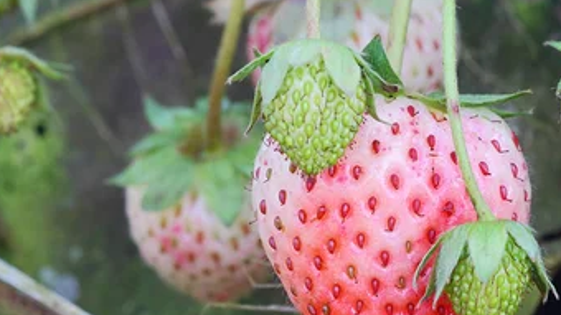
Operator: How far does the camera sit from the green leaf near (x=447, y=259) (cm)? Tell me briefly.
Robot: Around 27.3 centimeters.
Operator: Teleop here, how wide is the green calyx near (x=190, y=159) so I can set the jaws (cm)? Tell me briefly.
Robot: Close to 2.2 centimeters.
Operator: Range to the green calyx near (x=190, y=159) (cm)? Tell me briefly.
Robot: Somewhere near 33.9 centimeters.
